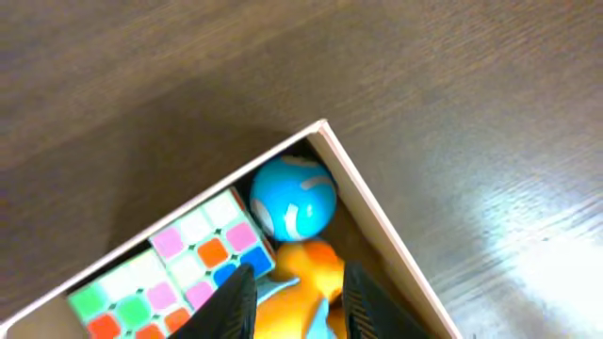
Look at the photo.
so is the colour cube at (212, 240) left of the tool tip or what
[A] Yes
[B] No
A
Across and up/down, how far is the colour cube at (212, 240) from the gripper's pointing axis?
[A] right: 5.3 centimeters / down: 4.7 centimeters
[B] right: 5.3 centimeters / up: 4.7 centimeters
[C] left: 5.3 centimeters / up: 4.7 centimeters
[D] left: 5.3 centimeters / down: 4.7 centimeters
D
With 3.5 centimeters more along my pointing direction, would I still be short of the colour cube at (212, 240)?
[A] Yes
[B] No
A
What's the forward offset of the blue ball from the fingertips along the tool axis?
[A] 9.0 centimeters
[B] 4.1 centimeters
A
